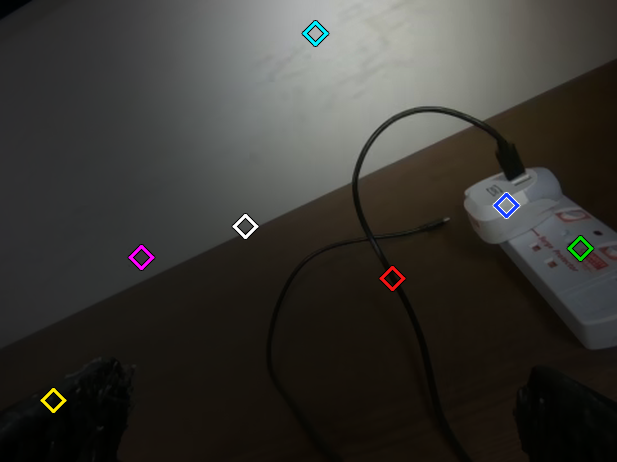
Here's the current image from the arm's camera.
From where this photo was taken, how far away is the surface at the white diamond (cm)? 64.6 cm
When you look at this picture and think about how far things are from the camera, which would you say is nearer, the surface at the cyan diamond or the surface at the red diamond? the surface at the red diamond
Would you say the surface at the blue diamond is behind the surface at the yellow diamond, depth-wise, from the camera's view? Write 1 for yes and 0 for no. 1
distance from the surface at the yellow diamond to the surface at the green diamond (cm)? 31.3 cm
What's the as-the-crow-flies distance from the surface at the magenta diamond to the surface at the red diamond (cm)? 43.9 cm
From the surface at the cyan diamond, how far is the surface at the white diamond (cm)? 29.2 cm
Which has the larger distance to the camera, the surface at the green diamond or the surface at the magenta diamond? the surface at the magenta diamond
